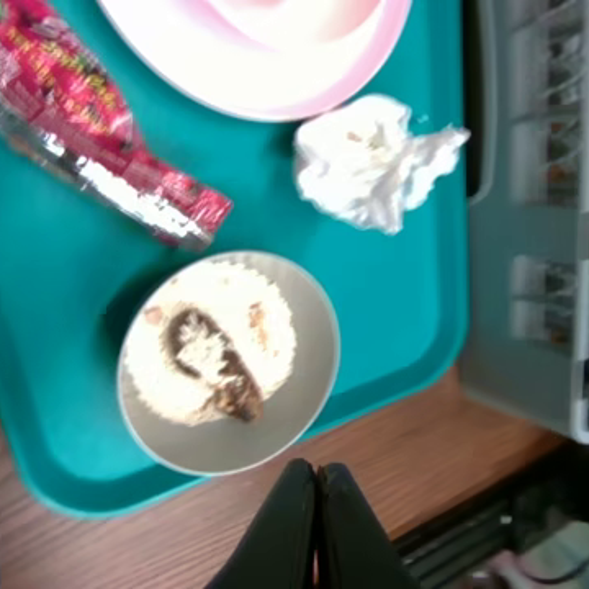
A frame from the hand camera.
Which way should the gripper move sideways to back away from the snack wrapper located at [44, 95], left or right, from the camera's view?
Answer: right
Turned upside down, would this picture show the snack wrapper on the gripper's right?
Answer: yes
